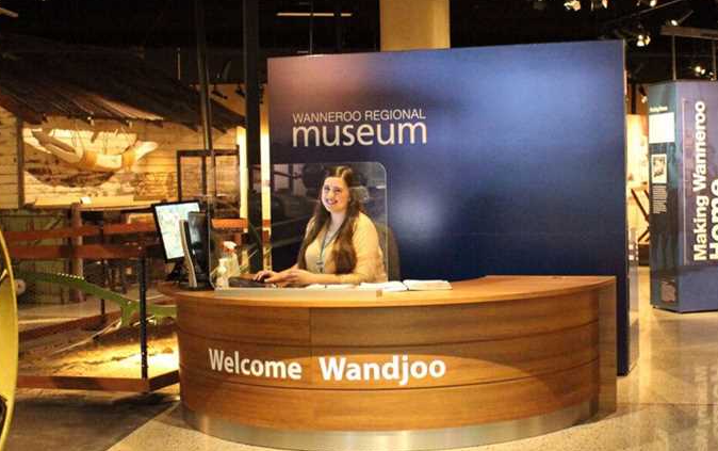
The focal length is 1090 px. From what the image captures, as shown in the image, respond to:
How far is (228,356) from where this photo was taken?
5.99 metres

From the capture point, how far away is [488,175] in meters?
7.39

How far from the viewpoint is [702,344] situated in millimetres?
8906

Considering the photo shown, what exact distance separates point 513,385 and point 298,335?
119 centimetres

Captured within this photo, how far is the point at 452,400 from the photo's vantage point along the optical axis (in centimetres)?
572

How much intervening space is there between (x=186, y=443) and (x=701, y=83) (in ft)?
22.1

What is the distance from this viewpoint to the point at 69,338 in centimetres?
947

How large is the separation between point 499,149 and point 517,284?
4.48 ft

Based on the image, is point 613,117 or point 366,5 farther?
point 366,5

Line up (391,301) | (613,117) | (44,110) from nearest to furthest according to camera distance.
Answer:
(391,301) < (613,117) < (44,110)

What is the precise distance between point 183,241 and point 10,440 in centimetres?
148

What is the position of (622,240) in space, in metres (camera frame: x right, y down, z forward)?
(1.72, 0.10, 7.10)

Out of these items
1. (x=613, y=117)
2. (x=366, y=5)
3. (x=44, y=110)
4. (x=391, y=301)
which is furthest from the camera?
(x=366, y=5)

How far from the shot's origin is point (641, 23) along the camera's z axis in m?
17.9

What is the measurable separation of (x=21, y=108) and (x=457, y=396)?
367 inches

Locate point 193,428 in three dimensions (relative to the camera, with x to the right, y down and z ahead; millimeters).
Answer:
(-953, 1165, 6311)

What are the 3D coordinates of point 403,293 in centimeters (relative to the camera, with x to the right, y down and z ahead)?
(23, 36, 576)

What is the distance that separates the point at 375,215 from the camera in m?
6.02

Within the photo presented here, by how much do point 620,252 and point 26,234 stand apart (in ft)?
15.6

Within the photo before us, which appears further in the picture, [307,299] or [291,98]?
[291,98]

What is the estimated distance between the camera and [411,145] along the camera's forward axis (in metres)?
7.49

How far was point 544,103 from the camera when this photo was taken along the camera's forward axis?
728cm

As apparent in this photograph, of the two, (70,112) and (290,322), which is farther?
(70,112)
